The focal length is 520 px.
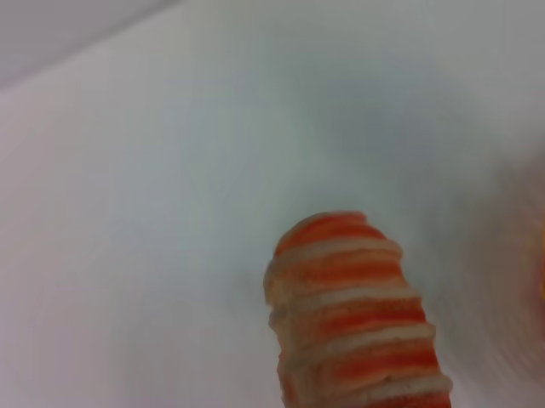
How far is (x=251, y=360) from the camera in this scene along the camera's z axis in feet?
0.81

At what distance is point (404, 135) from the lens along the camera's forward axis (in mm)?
305

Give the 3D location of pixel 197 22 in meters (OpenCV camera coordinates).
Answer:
(-0.043, -0.115, 0.326)

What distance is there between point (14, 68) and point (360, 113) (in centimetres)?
20.2

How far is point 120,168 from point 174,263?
0.203 ft

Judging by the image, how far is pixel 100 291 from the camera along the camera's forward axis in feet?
0.83

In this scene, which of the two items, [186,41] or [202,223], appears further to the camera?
[186,41]

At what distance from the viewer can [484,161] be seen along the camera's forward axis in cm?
30.1

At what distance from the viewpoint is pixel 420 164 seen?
0.976 ft

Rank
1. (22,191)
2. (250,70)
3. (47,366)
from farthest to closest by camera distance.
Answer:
(250,70) → (22,191) → (47,366)

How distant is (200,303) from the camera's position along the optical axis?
256mm

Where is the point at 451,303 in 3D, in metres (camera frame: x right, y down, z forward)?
(0.094, 0.049, 0.266)

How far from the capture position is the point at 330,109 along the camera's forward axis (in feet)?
1.01

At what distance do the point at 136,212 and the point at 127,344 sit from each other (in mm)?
67

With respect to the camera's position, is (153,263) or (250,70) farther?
(250,70)

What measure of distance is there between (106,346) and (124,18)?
19.7 cm

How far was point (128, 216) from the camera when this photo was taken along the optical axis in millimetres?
272

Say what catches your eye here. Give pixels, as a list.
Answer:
- long bread (354, 323)
